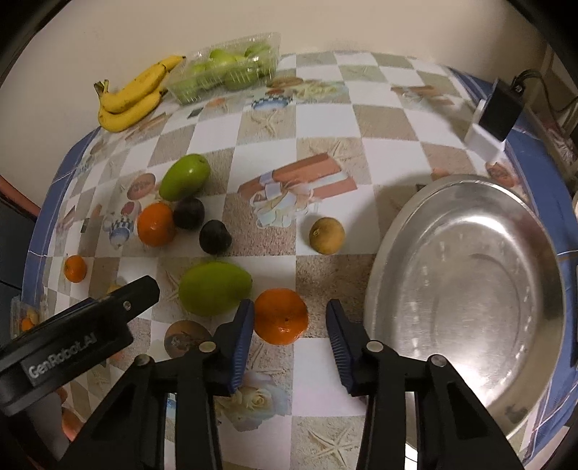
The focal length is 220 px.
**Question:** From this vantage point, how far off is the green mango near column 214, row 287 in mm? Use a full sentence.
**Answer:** The picture puts the green mango near column 214, row 287 at a depth of 138 millimeters.

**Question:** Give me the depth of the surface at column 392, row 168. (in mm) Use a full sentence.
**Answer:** In this image, the depth of the surface at column 392, row 168 is roughly 178 millimeters.

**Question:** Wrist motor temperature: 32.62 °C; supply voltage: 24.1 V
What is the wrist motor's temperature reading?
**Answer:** 32.62 °C

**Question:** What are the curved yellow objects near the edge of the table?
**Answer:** They are bananas.

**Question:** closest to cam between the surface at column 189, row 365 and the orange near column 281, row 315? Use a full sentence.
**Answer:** Between the surface at column 189, row 365 and the orange near column 281, row 315, the lens is nearest to the surface at column 189, row 365.

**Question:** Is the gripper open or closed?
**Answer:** It is open.

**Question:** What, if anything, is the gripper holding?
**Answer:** The gripper isn't holding anything.

